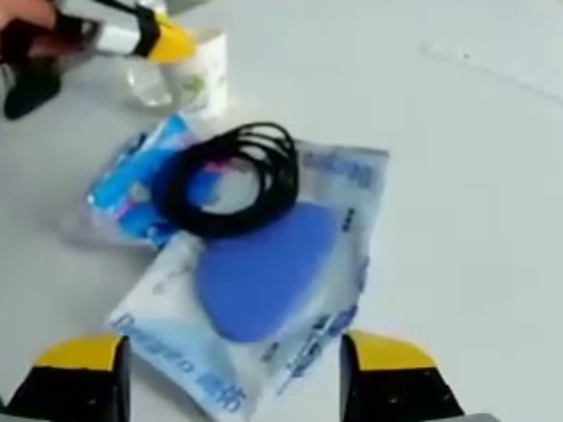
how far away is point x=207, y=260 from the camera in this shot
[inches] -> 9.4
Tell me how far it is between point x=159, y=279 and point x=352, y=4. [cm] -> 57.9
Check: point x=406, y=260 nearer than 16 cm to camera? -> No.
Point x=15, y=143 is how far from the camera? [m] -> 0.374
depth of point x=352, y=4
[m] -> 0.583
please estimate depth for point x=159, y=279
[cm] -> 22.8
